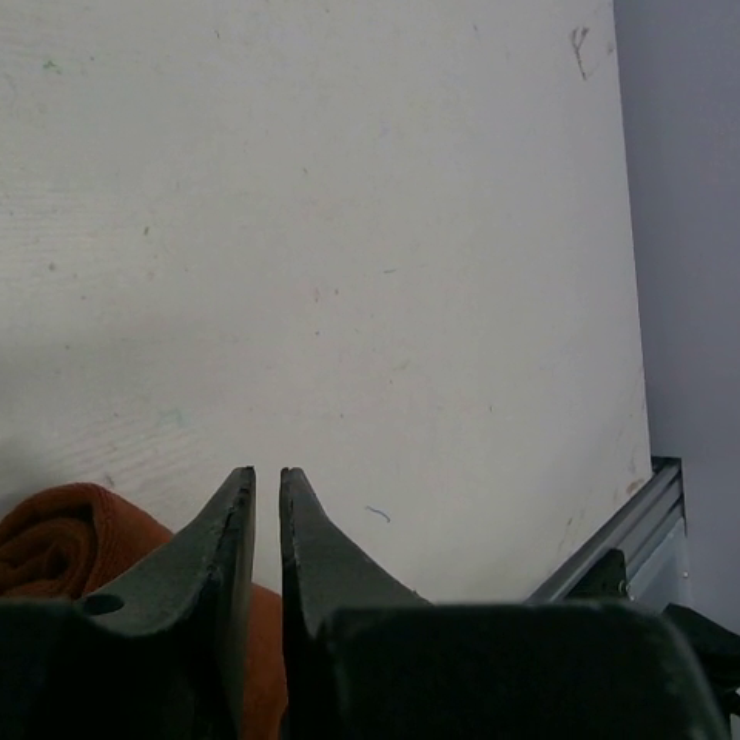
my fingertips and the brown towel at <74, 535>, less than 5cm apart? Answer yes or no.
No
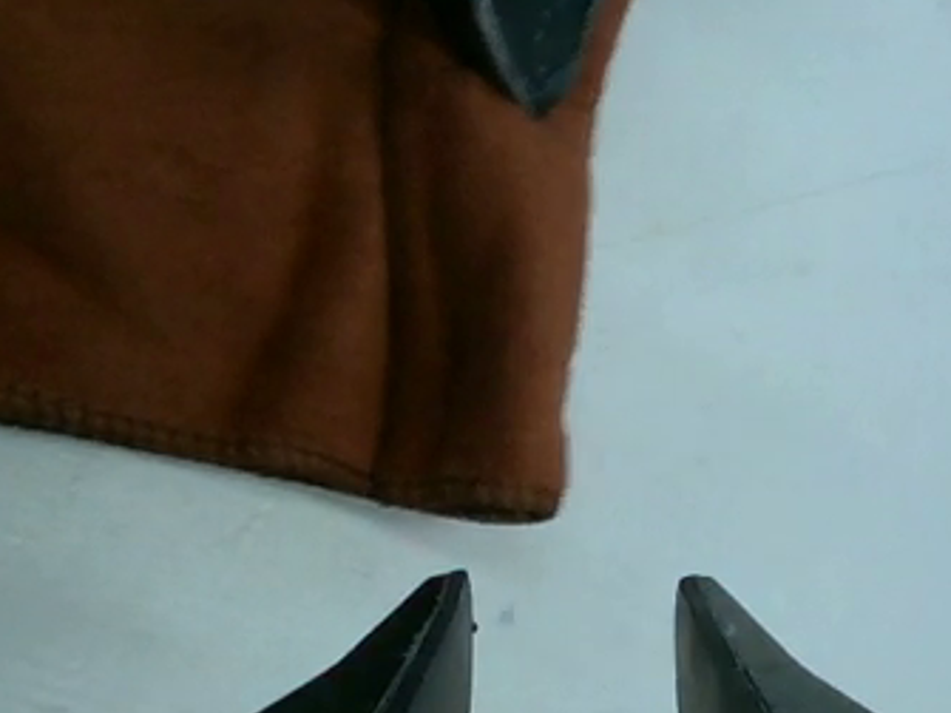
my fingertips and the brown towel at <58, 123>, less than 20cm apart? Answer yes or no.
Yes
